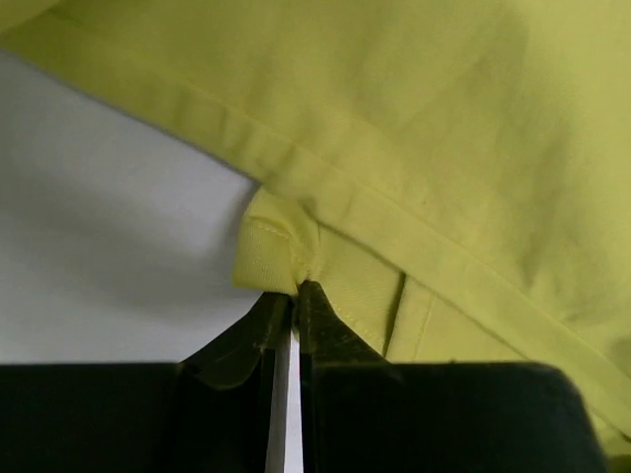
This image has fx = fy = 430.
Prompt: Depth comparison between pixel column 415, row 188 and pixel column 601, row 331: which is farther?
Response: pixel column 601, row 331

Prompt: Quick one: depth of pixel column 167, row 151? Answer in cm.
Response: around 13.2 cm

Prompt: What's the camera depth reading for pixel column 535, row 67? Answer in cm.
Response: around 13.9 cm

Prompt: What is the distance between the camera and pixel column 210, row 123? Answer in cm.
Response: around 13.0 cm

